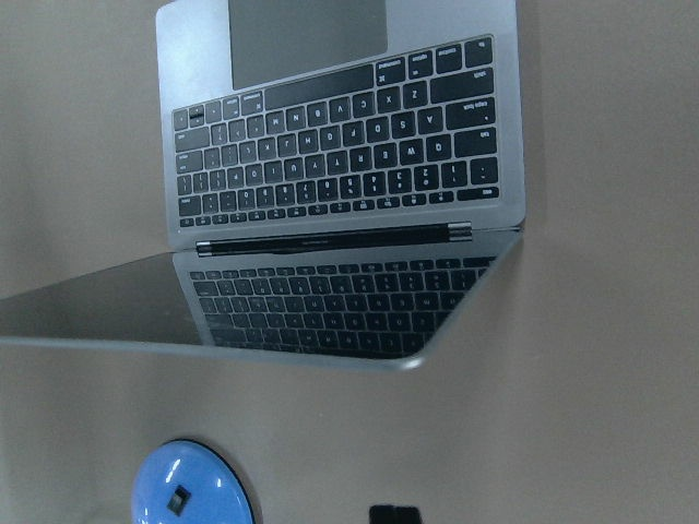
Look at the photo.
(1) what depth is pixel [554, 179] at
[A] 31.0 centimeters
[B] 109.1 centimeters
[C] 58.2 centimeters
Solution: A
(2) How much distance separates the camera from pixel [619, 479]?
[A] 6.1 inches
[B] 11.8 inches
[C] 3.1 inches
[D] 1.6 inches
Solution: B
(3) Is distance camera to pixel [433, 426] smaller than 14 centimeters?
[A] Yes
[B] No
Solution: B
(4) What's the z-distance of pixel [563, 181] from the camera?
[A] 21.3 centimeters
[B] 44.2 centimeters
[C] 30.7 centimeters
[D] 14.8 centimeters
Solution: C
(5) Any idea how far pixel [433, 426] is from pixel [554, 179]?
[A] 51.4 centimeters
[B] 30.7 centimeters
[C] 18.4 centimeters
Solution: C
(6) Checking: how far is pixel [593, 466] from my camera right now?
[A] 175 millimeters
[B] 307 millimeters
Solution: B
